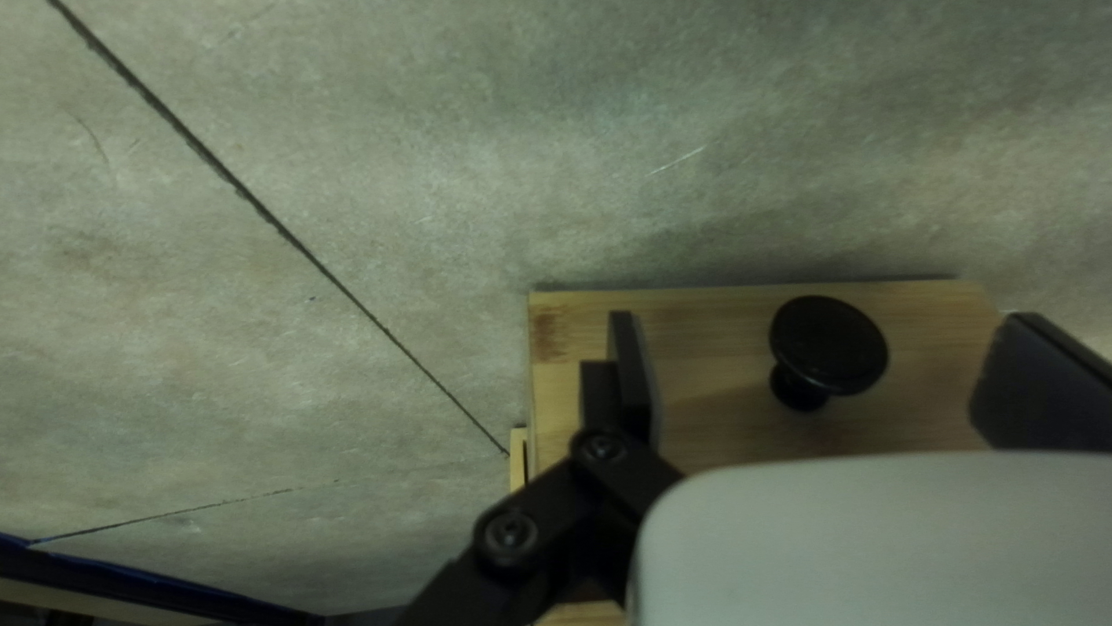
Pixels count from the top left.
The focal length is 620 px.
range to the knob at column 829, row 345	16 centimeters
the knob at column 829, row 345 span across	3 centimeters
